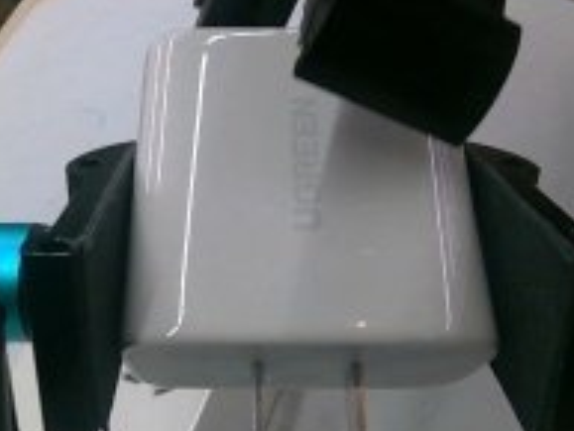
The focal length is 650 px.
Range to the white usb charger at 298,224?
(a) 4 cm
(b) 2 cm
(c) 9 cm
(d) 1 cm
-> (c)
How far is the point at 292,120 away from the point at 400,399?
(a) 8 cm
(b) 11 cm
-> (b)
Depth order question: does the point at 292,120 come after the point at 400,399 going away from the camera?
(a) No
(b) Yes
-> (a)
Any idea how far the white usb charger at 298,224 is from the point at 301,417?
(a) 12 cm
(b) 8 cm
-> (a)
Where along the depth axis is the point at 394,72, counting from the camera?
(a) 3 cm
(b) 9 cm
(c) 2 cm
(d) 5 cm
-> (b)
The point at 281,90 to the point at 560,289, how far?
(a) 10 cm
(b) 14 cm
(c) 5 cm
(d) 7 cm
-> (c)
